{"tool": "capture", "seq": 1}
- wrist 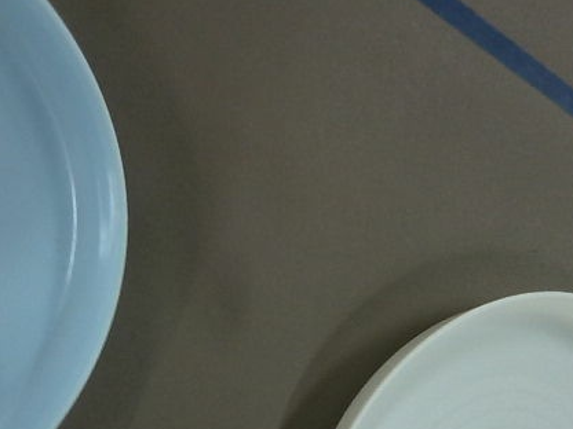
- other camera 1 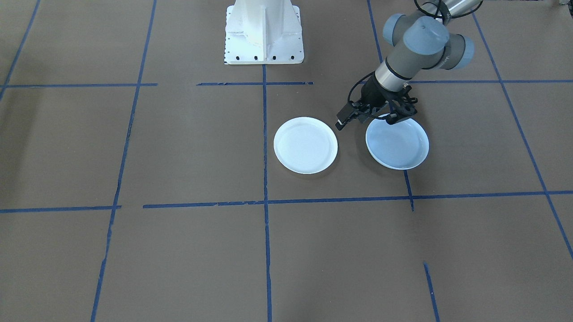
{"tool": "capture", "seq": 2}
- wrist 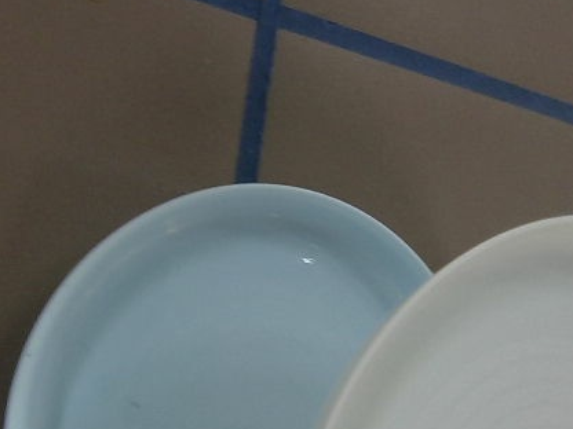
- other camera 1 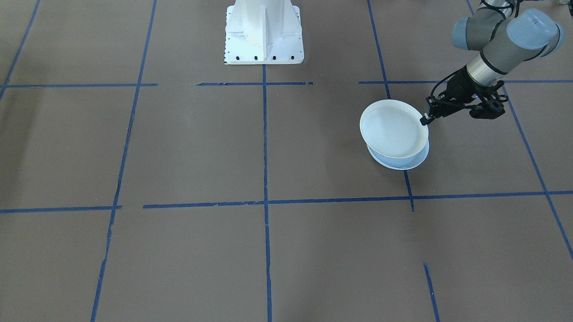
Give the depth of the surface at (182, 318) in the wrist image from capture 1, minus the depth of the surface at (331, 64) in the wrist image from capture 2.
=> -6.1 cm
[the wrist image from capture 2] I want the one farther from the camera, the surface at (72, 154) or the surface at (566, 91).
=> the surface at (566, 91)
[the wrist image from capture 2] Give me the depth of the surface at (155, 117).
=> 24.9 cm
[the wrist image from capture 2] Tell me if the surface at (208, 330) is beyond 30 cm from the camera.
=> nope
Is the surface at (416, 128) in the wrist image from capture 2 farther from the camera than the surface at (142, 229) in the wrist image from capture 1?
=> yep
